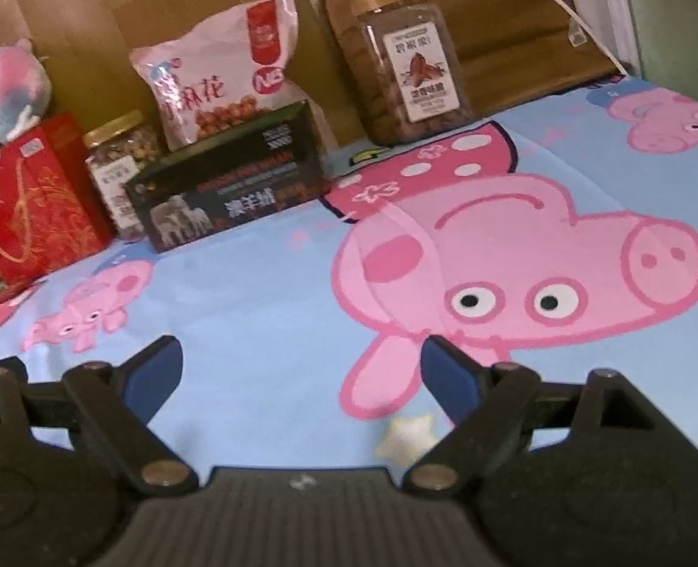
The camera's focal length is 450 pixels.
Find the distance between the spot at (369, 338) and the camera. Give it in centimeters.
24.3 cm.
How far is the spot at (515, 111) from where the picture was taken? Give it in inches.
17.5 in.
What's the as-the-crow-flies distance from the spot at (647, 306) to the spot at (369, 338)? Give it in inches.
5.8 in.
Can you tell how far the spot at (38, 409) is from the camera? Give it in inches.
2.9 in.
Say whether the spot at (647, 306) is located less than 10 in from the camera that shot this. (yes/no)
Yes.
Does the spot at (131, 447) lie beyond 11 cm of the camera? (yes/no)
No.
